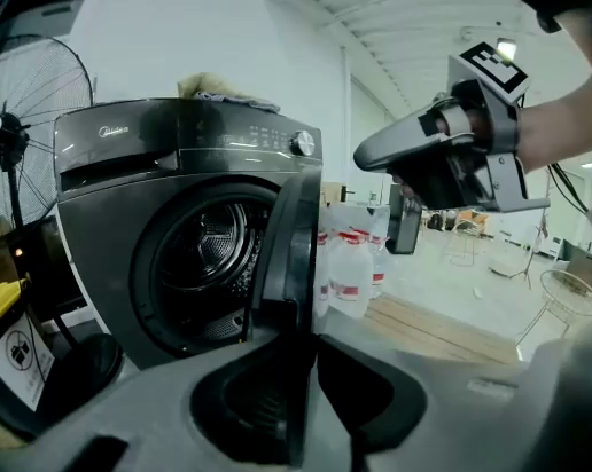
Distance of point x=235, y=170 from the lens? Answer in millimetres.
Roughly 305mm
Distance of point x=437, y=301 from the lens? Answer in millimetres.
Roughly 1347mm
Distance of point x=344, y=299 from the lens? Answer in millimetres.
Roughly 912mm
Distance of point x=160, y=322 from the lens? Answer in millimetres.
Roughly 263mm
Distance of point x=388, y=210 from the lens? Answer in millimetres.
Roughly 1610mm
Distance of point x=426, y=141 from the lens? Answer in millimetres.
Roughly 119mm
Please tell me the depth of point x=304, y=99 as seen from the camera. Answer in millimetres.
Roughly 1272mm
